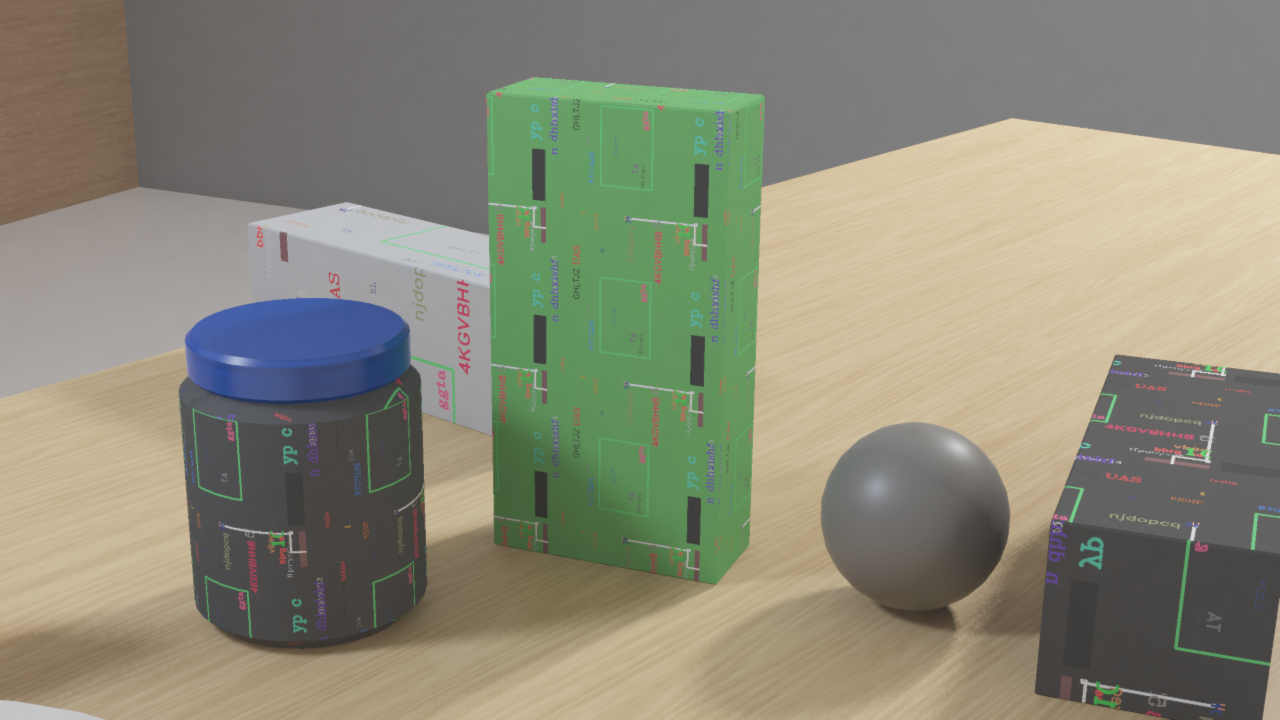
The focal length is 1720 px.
- Report the depth value at the jar near column 304, row 471.
- 557 millimeters.
- Where along the depth axis is the spot at column 988, row 469, counting from the camera?
- 596 millimeters.
- distance camera the box near column 624, row 321
- 615 millimeters.
